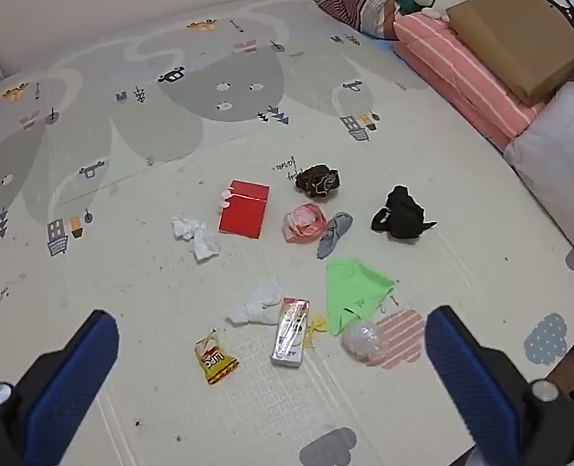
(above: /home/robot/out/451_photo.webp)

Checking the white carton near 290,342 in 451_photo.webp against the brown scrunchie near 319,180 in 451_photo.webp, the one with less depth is the white carton.
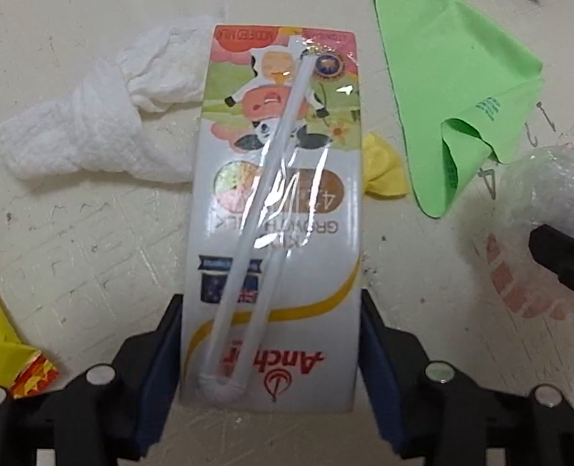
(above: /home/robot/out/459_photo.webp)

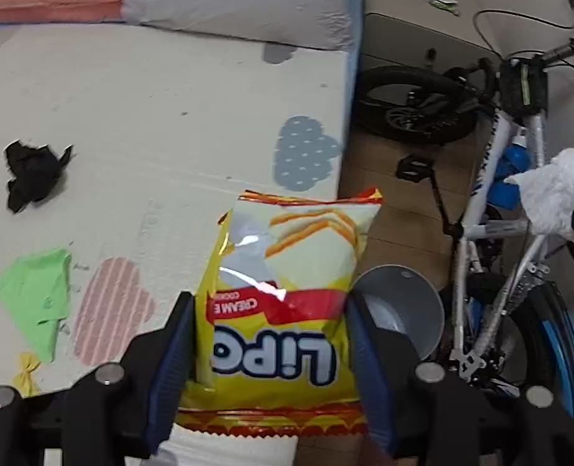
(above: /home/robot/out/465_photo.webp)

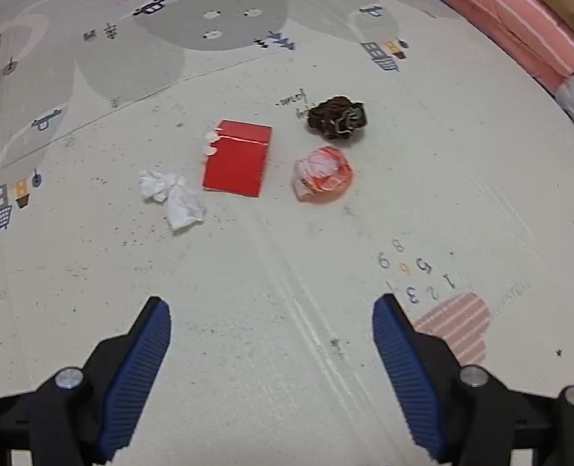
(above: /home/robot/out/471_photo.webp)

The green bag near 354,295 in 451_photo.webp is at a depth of 0.758 meters.
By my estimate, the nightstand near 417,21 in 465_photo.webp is 0.912 meters from the camera.
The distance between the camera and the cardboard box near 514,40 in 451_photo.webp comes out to 0.861 meters.
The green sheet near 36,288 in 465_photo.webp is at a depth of 0.472 meters.
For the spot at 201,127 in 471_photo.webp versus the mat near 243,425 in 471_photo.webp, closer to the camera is the mat near 243,425 in 471_photo.webp.
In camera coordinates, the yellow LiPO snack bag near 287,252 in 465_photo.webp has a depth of 0.106 meters.
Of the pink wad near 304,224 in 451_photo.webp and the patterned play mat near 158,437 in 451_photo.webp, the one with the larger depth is the pink wad.
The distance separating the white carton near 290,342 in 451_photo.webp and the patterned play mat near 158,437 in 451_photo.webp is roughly 0.308 meters.
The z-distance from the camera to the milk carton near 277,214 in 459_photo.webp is 0.103 meters.
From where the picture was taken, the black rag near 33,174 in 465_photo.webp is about 0.498 meters away.
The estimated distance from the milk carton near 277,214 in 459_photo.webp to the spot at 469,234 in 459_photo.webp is 0.135 meters.
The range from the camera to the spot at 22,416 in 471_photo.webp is 0.066 meters.
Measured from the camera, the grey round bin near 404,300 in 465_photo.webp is 0.886 meters away.
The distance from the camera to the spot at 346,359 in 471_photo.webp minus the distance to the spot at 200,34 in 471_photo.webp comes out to -0.296 meters.
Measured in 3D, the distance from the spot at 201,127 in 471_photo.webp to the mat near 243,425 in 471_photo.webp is 0.477 meters.
